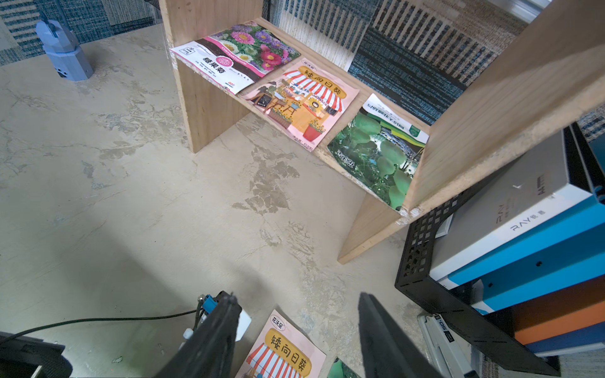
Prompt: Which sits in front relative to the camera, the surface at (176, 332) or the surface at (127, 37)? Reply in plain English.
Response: Closer: the surface at (176, 332)

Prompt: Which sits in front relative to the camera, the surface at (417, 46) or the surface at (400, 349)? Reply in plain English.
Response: Closer: the surface at (400, 349)

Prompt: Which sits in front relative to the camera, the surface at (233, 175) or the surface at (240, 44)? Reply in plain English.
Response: Closer: the surface at (240, 44)

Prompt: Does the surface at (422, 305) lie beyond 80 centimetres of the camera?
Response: Nope.

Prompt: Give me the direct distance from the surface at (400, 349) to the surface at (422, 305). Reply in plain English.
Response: About 47 centimetres.

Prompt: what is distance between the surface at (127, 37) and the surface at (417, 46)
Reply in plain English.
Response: Roughly 76 centimetres.

